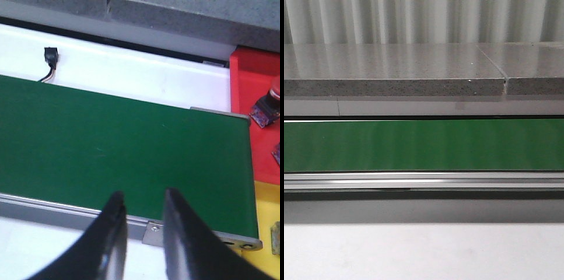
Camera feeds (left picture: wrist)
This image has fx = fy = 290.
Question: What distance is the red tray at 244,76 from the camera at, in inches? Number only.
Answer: 20.0

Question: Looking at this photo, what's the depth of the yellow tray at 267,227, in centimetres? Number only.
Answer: 36.1

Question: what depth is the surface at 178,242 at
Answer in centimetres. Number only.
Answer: 7.9

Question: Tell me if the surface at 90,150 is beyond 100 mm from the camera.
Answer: yes

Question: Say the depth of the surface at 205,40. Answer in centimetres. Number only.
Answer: 47.2

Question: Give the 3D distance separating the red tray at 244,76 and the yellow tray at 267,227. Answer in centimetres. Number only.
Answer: 26.7

